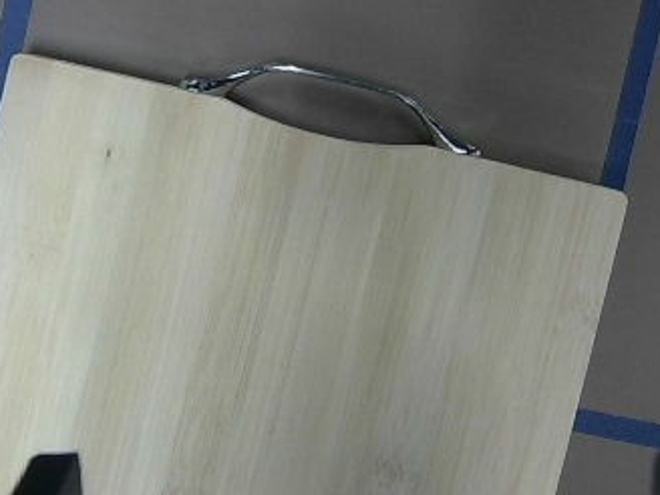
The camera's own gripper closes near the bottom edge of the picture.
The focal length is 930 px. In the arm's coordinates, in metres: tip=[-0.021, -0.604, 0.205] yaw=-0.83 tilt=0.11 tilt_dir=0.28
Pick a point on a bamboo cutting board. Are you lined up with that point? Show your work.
Bamboo cutting board: at (282, 365)
Where the gripper would land: (299, 287)
Error right in the picture ≈ -0.007 m
Error up in the picture ≈ -0.030 m
Picture right, in the arm's axes = (cos(yaw), sin(yaw)) = (cos(-0.83), sin(-0.83)) = (0.675, -0.738)
Picture up, in the arm's axes = (-sin(yaw), cos(yaw)) = (0.738, 0.675)
Move = error right × picture right + error up × picture up = -0.007 × (0.675, -0.738) + (-0.030) × (0.738, 0.675) = (-0.027, -0.015) m
Target = tip + move = (-0.021, -0.604) + (-0.027, -0.015) = (-0.048, -0.619) m
Distance to move = √((-0.027)² + (-0.015)²) = 0.031 m
Lined up (within 0.02 m)? 0.031 ≥ 0.02, so no
